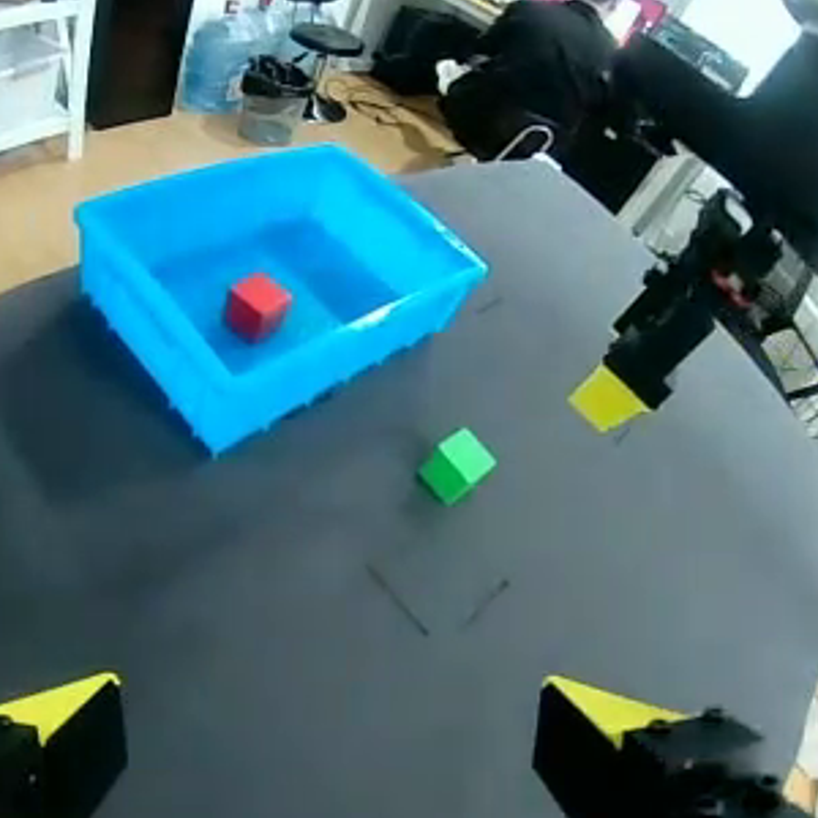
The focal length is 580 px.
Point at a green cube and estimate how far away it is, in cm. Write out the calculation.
Position in the image: (459, 467)
Opposite edges: (429, 492), (479, 442)
Apparent span = √((479 − 429)² + (492 − 442)²) = 71 px
Real span ≈ 4.3 cm
Distance = focal length × real span / apparent span = 580 × 4.3 / 71 = 35.1 cm
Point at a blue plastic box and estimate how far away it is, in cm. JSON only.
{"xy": [145, 325], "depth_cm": 29.7}
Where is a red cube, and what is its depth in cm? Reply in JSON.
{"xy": [254, 301], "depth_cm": 34.0}
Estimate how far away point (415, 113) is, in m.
2.331
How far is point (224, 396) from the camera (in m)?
0.263
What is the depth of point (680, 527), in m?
0.410
